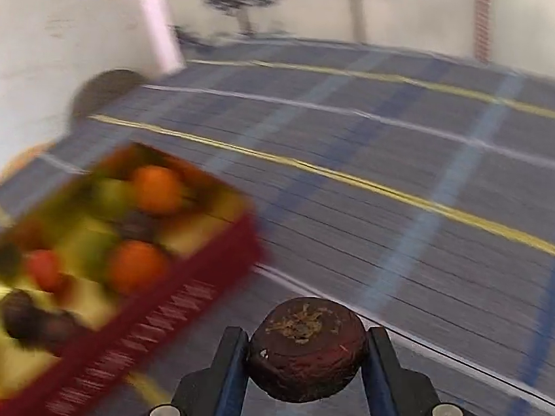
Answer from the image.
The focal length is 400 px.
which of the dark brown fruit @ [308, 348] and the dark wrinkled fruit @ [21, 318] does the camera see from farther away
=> The farther one is the dark wrinkled fruit.
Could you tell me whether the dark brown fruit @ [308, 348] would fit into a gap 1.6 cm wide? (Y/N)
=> N.
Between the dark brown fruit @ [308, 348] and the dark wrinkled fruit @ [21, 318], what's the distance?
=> Somewhere around 26 cm.
